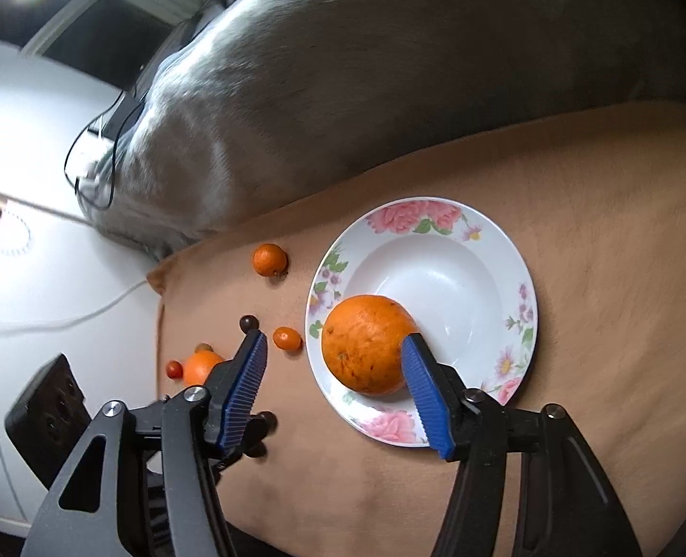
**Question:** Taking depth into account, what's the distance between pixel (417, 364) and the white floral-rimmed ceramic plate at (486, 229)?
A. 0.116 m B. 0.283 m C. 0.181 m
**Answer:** A

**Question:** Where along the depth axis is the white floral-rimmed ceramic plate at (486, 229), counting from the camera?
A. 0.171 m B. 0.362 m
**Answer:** A

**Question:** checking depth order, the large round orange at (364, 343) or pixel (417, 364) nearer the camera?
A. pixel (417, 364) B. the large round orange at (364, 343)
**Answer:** A

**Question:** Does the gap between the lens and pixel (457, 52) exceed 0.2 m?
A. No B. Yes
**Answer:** A

